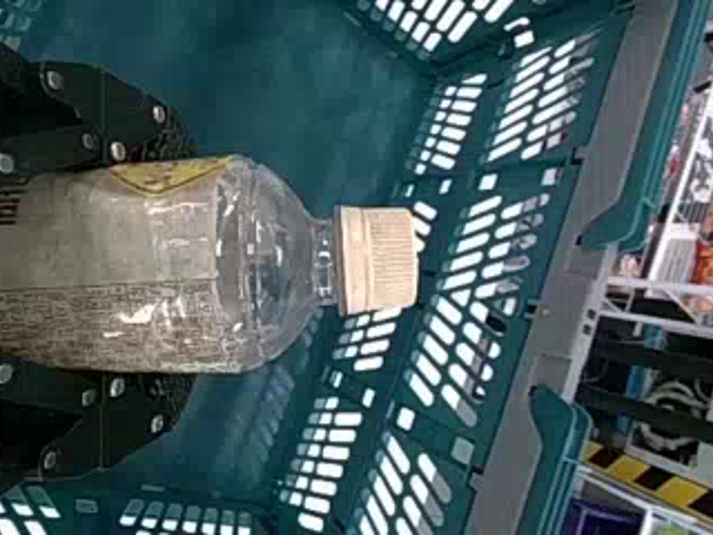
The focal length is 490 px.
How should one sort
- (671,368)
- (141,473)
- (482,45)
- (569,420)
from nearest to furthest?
(569,420) → (141,473) → (482,45) → (671,368)

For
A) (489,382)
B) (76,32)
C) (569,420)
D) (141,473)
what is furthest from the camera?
(141,473)

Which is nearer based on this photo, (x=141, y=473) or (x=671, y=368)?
(x=141, y=473)

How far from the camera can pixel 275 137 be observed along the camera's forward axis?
391mm

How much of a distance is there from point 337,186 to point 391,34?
0.461ft

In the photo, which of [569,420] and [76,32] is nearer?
[569,420]

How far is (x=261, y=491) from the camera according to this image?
40.2cm

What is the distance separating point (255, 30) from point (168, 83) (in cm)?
8.2

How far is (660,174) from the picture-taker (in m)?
0.24

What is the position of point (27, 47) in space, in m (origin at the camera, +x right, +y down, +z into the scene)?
(-0.207, -0.138, 0.309)

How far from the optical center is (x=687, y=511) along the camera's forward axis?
5.155ft

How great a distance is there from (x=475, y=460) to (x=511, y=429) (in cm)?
3.0

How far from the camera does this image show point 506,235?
0.989 ft

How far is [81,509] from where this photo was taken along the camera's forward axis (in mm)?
305

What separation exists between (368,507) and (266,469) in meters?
0.12

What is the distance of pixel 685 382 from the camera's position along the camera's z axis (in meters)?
1.80

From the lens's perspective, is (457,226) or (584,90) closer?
(584,90)

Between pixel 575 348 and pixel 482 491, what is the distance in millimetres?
87

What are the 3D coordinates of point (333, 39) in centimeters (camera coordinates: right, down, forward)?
(-1.9, -19.4, 41.0)

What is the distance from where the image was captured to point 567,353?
9.24 inches

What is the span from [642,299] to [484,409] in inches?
57.36

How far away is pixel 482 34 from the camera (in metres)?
0.38

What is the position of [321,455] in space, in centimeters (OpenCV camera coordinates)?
(-2.6, 14.3, 36.9)
